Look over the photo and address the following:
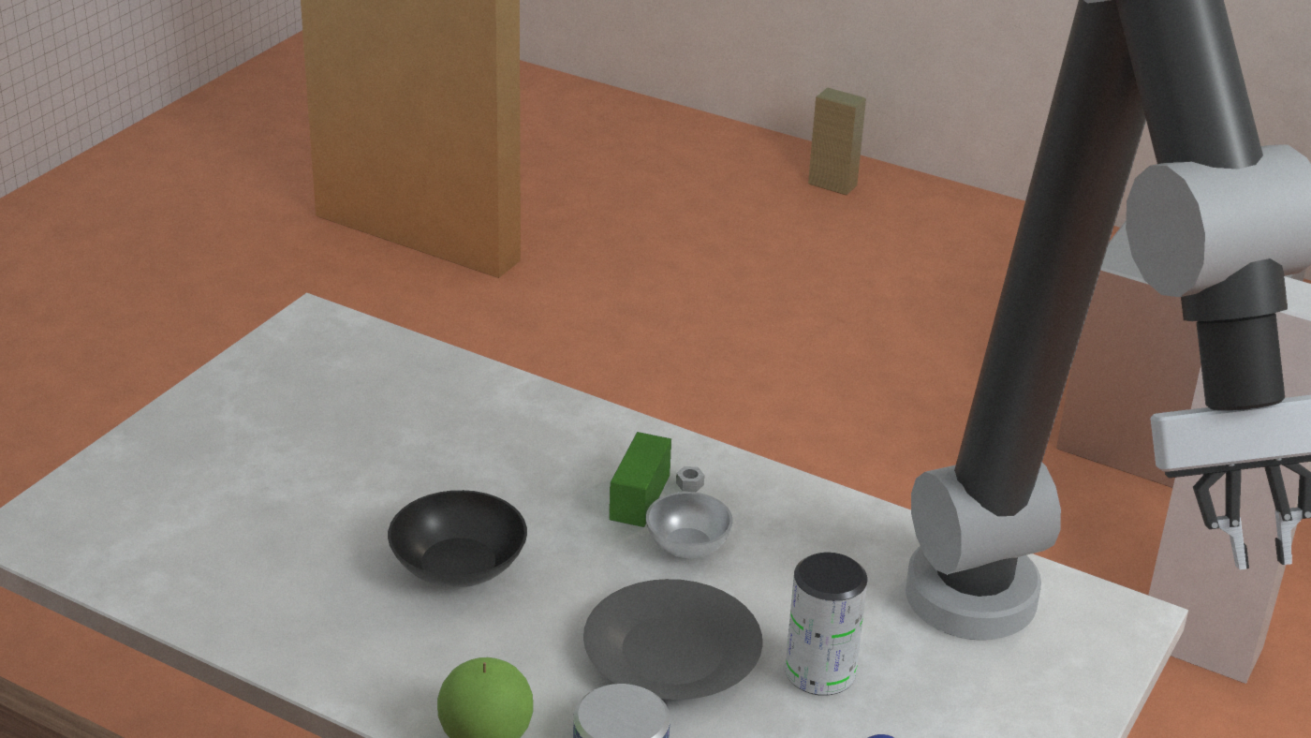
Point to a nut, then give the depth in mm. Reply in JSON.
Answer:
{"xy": [690, 479], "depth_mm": 2043}

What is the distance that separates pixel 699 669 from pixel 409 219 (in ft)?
7.840

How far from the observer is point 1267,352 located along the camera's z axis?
1424 millimetres

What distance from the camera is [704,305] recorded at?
3.961 m

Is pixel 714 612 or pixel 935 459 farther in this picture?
pixel 935 459

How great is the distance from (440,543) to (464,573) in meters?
0.053

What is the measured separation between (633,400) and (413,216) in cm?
70.6

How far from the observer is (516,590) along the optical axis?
190.6 centimetres

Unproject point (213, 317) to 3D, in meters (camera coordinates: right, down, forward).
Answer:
(-0.872, -0.101, 3.861)

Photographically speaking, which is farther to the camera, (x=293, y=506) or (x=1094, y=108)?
(x=293, y=506)

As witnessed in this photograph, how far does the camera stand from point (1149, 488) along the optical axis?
11.485ft

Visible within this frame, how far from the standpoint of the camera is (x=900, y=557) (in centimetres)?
196.9

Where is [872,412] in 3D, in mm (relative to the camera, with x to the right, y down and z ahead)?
(406, 82, 3668)

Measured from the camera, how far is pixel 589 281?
4.024 m

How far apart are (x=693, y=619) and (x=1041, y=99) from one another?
262.6 centimetres

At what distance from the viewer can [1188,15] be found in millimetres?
1411

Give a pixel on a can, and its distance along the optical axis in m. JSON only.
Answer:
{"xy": [825, 623], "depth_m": 1.745}

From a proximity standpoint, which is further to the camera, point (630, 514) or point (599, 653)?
point (630, 514)

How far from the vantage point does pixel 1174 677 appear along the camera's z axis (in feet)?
10.136
